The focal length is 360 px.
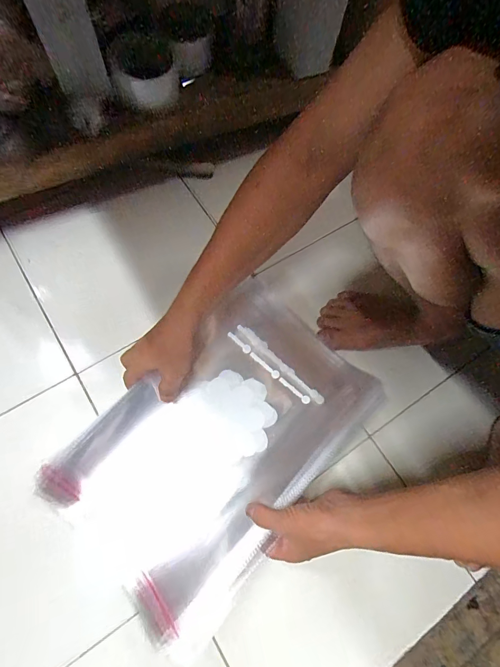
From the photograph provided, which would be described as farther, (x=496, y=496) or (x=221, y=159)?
(x=221, y=159)

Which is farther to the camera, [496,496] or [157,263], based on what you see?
[157,263]

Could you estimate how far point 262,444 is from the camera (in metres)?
0.478

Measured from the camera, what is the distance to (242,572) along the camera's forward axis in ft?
1.327

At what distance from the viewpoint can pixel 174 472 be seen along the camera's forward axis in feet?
1.494

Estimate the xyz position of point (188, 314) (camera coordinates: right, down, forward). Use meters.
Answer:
(-0.071, -0.022, 0.411)

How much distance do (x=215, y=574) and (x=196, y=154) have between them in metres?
0.628

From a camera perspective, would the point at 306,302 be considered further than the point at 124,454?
Yes

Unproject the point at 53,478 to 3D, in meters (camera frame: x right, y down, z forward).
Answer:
(-0.238, 0.174, 0.428)

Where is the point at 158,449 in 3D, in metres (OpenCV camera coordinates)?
(-0.119, 0.151, 0.463)

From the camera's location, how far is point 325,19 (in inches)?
19.83

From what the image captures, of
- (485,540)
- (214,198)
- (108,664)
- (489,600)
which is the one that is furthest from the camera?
(214,198)

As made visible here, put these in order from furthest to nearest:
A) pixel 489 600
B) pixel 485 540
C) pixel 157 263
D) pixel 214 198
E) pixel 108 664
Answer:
pixel 214 198, pixel 157 263, pixel 489 600, pixel 108 664, pixel 485 540

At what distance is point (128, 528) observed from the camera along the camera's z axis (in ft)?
1.374

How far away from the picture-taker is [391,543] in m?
0.330

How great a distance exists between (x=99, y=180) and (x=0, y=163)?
0.444 feet

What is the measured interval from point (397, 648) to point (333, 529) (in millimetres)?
206

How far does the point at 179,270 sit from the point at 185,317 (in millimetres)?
245

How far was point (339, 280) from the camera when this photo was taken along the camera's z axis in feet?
1.935

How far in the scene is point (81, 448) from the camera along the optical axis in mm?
444

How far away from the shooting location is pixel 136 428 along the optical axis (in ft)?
1.528

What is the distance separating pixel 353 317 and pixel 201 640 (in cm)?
44.1

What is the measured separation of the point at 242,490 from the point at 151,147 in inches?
21.14
